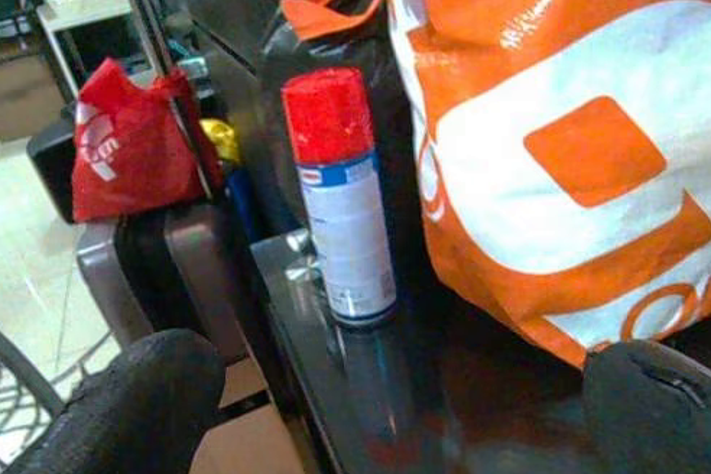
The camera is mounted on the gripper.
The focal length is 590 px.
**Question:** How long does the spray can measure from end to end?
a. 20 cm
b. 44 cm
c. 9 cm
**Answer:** a

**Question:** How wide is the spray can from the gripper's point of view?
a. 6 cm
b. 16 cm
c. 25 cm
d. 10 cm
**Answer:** a

